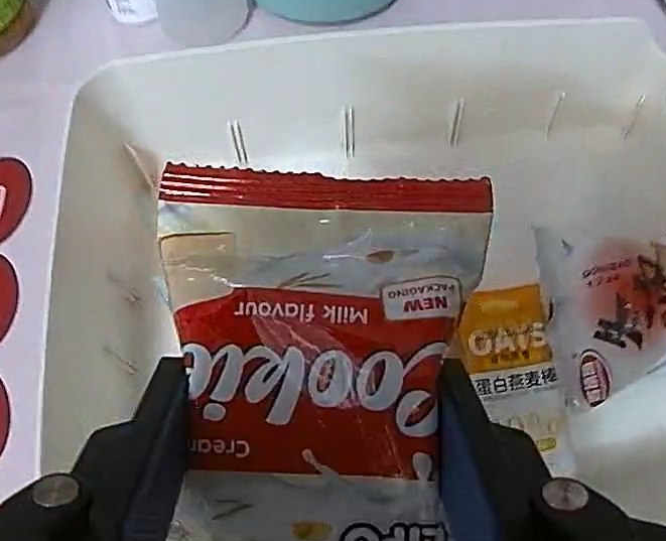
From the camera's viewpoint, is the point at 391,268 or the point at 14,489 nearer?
the point at 391,268

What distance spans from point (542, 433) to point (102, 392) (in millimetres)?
191

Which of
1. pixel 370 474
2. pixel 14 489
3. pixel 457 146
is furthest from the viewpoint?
pixel 457 146

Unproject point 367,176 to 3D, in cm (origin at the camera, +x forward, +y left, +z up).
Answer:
(33.7, -1.9, 5.1)

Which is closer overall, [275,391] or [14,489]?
[275,391]

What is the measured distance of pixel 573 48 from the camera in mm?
286

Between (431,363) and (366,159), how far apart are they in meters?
0.243

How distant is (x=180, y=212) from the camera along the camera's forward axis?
0.410 ft

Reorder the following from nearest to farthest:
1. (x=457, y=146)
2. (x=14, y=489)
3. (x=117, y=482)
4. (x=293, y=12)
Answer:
(x=117, y=482) < (x=14, y=489) < (x=457, y=146) < (x=293, y=12)

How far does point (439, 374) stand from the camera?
0.111 meters

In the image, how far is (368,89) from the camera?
11.82 inches

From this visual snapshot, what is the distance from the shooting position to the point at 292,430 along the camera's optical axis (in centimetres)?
10.9

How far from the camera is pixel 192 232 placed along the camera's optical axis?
12.3cm

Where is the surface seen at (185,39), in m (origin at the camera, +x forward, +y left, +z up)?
(0.380, 0.096, 0.151)

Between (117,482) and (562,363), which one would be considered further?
(562,363)

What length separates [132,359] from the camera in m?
0.285

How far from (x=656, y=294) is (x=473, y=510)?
0.657 feet

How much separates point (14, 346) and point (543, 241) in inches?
10.77

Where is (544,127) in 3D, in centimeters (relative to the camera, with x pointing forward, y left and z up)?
(33.9, -12.4, 8.1)

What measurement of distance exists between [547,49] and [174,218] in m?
0.237

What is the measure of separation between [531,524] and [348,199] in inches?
2.84

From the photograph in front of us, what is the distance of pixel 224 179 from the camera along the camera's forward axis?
0.127 meters

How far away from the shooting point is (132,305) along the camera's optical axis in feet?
0.966
